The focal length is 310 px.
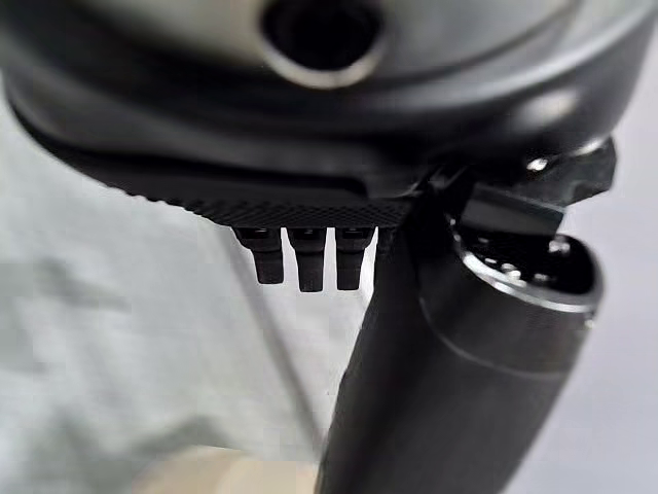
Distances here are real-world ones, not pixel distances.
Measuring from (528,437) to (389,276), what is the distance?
0.055m

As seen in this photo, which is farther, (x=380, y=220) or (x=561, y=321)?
(x=380, y=220)

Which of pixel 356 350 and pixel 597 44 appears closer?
pixel 597 44

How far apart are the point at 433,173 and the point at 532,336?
3.8 centimetres

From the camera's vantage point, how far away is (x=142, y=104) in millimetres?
49

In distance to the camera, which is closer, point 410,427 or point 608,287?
point 410,427

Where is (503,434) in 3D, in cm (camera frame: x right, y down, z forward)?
(3.9, 4.2, 7.5)

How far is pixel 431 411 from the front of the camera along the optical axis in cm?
7.5

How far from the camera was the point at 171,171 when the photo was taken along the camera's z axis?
62 mm

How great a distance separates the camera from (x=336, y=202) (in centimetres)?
7.3

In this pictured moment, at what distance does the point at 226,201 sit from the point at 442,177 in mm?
49

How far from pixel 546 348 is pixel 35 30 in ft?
0.321

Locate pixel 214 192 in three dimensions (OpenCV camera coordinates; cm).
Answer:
(-2.9, -1.5, 7.0)

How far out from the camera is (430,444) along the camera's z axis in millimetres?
79

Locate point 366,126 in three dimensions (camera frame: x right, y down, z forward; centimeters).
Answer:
(0.4, -2.2, 5.2)

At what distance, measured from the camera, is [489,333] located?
0.063 meters

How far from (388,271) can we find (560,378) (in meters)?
0.046

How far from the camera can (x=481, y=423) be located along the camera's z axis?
7.4cm

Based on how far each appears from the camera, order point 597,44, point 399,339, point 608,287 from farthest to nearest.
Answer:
point 608,287
point 399,339
point 597,44

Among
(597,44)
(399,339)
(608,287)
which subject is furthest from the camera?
(608,287)

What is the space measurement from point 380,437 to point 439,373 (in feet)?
0.094

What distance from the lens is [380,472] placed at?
3.44 inches

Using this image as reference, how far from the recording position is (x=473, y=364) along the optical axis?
2.64 inches
